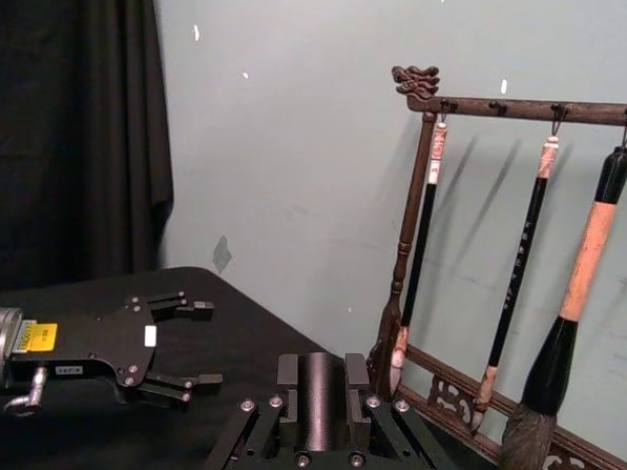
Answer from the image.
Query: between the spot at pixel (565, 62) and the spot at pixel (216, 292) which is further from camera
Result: The more distant is the spot at pixel (216, 292).
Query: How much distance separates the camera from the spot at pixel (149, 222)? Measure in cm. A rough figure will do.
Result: Around 98 cm.
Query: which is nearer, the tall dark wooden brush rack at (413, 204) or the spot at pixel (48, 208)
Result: Pretty sure it's the tall dark wooden brush rack at (413, 204).
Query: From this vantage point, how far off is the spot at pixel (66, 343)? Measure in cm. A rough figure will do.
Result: The spot at pixel (66, 343) sits about 30 cm away.
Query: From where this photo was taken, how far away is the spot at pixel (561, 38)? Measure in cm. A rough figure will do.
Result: 34 cm from the camera.
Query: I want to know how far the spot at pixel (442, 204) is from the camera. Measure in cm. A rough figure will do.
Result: I'd say 44 cm.
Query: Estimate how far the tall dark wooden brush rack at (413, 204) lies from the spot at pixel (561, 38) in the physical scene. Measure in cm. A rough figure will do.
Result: Just about 18 cm.
